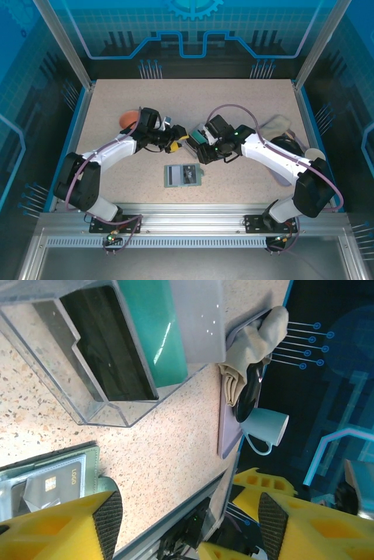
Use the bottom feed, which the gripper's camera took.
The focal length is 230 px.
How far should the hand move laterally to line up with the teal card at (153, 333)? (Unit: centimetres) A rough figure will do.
left: 3 centimetres

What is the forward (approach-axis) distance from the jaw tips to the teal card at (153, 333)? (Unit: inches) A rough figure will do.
4 inches

